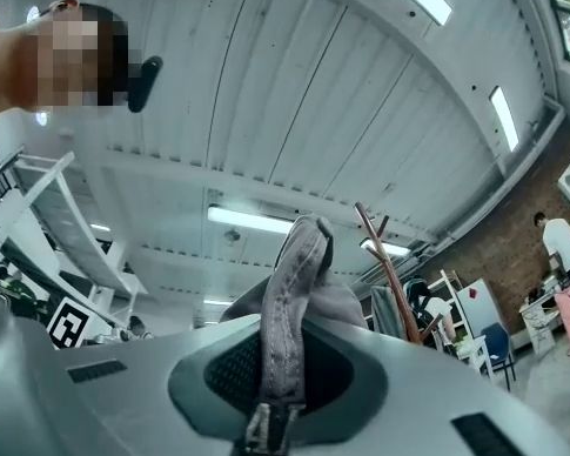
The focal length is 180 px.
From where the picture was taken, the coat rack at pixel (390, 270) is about 1.9 feet away.
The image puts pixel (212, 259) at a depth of 10.9 feet.
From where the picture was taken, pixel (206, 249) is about 10.1 feet away.
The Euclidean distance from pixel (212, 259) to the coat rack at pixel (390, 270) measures 10.9 feet.
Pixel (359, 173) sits 6.7 feet from the camera.
